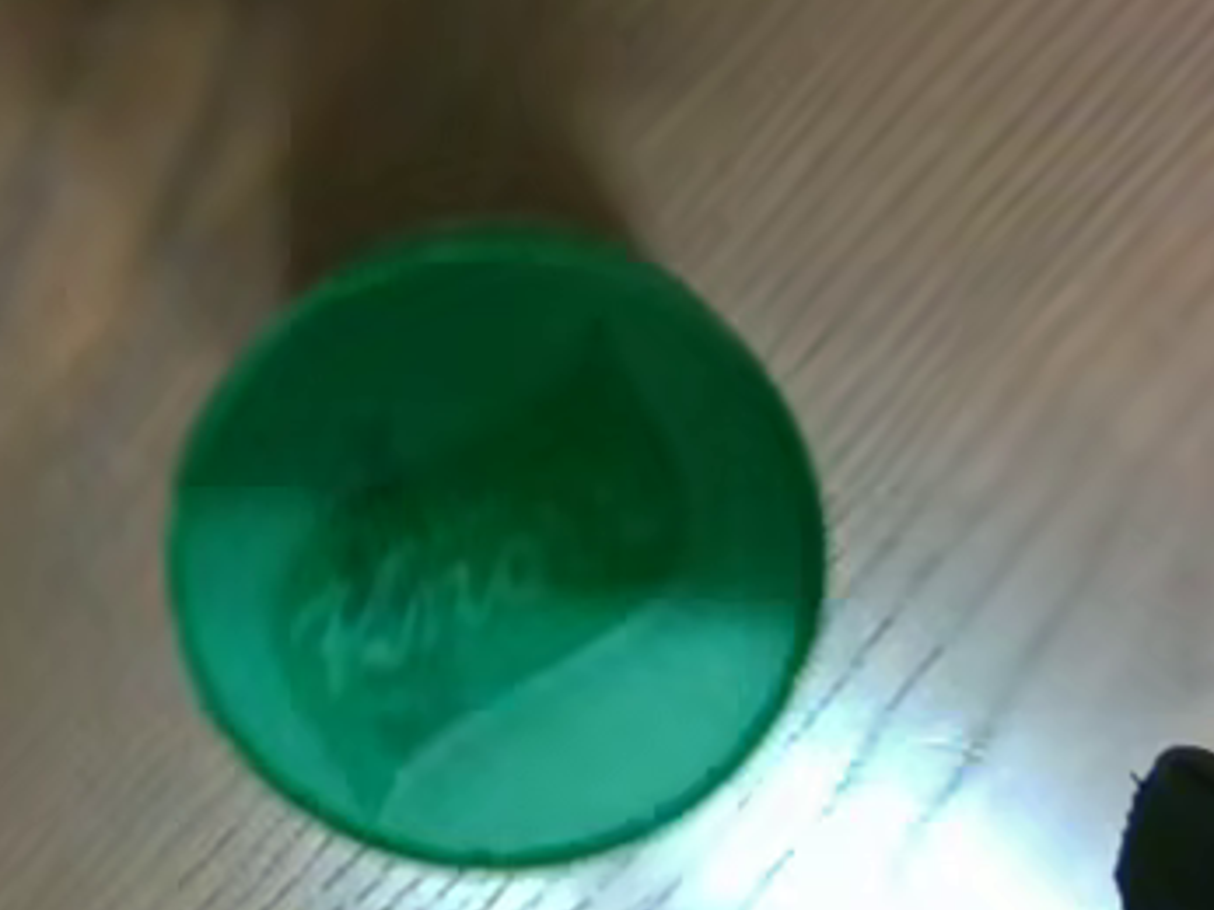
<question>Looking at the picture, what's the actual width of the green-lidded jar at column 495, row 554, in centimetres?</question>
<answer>About 6.4 cm.</answer>
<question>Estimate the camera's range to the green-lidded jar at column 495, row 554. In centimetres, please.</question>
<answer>About 11.0 cm.</answer>
